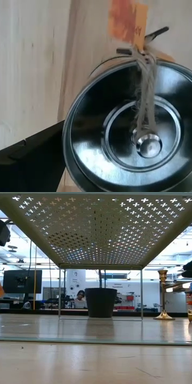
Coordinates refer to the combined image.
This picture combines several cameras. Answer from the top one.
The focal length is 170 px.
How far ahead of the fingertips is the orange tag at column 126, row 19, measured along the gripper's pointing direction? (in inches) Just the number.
2.6
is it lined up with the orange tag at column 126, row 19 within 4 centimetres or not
Nope.
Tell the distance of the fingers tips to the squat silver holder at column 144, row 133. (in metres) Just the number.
0.034
